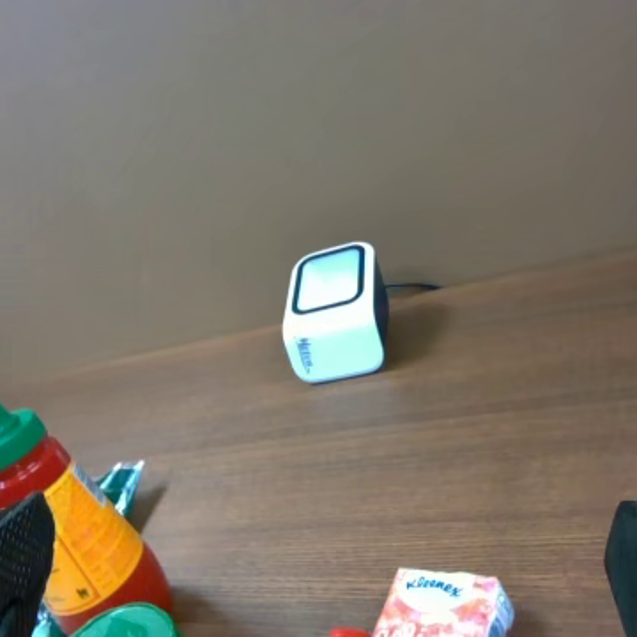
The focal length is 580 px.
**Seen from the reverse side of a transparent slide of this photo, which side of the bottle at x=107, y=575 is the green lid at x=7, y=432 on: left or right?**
right

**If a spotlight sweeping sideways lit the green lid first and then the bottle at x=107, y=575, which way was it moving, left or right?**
right

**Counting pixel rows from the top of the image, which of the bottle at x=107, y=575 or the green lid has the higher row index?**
the bottle

